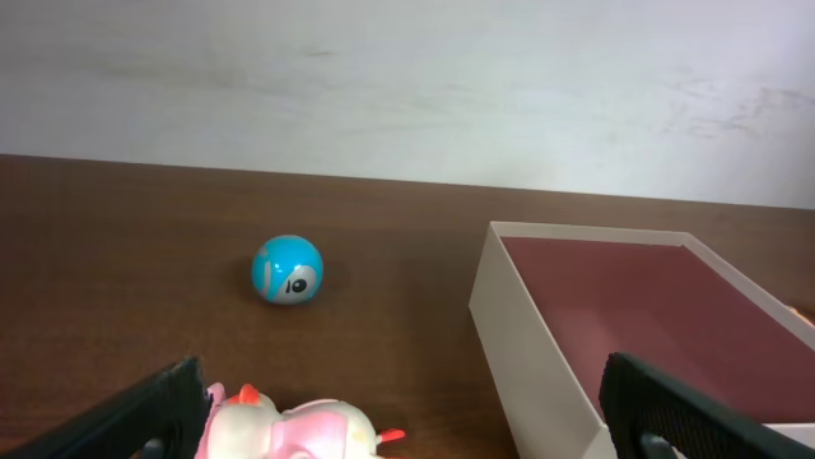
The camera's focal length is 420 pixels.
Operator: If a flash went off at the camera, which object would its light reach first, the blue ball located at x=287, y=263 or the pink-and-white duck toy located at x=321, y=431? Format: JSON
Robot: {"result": "the pink-and-white duck toy"}
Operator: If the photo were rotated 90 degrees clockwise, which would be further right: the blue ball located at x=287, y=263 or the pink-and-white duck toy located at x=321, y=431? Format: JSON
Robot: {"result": "the blue ball"}
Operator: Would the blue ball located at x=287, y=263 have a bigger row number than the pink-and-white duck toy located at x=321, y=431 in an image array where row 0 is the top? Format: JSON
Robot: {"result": "no"}
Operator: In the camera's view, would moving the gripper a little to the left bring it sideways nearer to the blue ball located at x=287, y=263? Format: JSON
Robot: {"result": "yes"}
